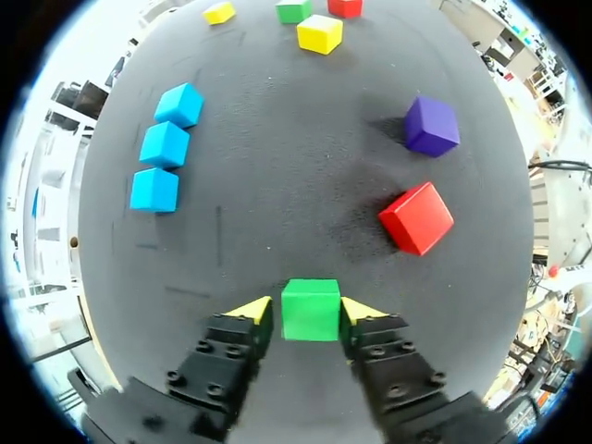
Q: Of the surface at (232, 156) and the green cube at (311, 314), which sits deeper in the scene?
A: the surface at (232, 156)
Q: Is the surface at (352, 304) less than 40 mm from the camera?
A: no
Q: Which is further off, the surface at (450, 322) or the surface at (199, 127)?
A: the surface at (199, 127)
